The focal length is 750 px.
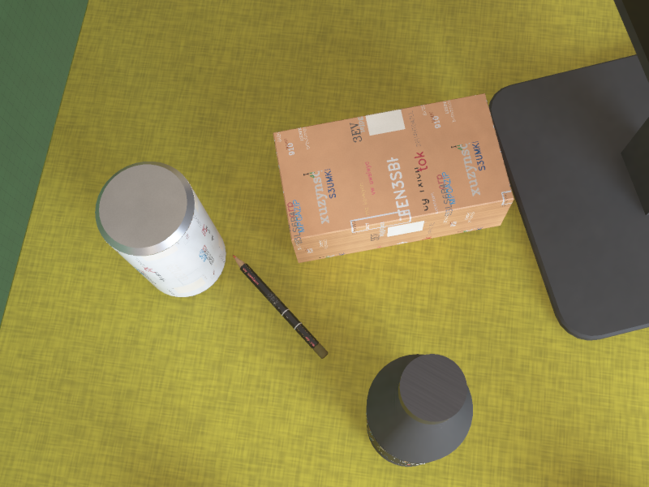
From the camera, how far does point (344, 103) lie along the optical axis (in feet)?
2.088

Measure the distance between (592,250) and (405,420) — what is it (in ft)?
0.901

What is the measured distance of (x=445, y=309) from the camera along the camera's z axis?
57.8 centimetres

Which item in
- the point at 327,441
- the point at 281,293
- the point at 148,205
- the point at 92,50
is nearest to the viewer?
the point at 148,205

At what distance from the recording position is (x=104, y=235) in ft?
1.587

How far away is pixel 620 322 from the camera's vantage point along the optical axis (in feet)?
1.830

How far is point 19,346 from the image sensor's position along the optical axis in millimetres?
588

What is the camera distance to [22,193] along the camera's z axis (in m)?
0.870

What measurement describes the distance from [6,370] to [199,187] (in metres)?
0.208

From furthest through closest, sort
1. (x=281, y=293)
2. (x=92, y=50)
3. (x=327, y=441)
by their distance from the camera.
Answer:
(x=92, y=50), (x=281, y=293), (x=327, y=441)

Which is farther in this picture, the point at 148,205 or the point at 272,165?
the point at 272,165

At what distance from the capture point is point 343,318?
22.84 inches

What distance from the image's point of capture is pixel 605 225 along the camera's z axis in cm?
58.1

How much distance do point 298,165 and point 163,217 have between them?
119 mm

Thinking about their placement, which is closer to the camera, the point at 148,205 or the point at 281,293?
the point at 148,205

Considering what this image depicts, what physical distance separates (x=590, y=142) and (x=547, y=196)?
60 millimetres

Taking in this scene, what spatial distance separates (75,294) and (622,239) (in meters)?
0.432

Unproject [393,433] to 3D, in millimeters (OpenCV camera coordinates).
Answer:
(37, 101, 397)

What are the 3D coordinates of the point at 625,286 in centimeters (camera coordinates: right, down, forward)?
(22.8, 3.3, 56.6)

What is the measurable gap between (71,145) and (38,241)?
0.088m

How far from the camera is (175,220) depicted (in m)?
0.482

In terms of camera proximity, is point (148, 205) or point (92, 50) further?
point (92, 50)

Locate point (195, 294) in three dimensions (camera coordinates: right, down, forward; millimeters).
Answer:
(-101, 40, 586)
